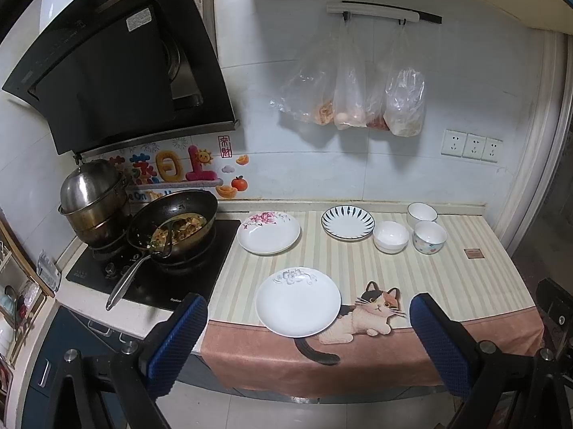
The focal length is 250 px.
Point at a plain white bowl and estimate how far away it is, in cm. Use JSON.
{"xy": [391, 236], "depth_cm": 81.8}
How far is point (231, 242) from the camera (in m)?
0.835
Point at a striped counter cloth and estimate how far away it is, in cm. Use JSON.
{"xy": [459, 272], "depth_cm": 69.3}
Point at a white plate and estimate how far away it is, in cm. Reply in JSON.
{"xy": [298, 302], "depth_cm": 64.1}
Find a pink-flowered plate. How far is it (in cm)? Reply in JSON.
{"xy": [268, 232], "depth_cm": 88.0}
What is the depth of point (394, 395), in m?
0.856
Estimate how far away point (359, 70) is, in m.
0.584
